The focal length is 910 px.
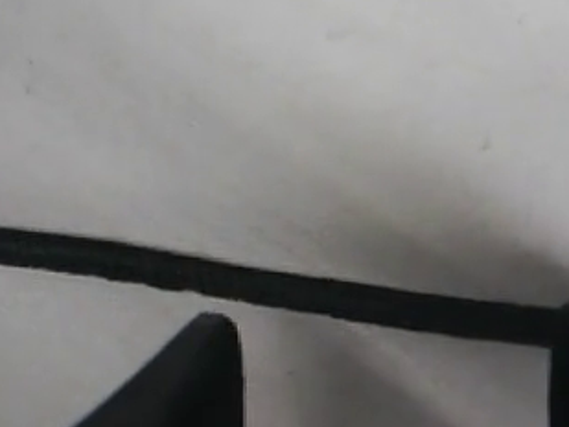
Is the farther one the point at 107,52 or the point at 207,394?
the point at 107,52

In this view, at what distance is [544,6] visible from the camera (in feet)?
0.466

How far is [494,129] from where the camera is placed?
146 mm

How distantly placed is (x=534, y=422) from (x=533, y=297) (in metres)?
0.021

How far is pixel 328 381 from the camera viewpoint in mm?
155

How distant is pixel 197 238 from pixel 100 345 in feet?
0.084

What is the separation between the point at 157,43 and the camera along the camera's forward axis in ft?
0.511

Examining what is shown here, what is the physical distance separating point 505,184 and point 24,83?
0.276 feet

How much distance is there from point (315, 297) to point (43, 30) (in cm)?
6.6

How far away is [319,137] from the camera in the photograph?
0.152 m

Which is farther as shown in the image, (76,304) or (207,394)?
(76,304)

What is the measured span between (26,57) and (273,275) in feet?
0.187

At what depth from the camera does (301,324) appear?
0.510 feet

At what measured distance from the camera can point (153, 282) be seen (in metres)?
0.160

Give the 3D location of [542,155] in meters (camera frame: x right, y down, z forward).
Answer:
(0.042, -0.009, 0.144)

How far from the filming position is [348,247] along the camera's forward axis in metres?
0.152

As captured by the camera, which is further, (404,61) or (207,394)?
(404,61)

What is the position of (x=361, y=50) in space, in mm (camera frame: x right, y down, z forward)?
(13, -27, 149)

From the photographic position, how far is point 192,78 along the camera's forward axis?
155mm

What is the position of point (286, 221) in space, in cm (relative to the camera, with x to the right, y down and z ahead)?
(0.0, 0.1, 15.4)

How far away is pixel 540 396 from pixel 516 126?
0.147 feet
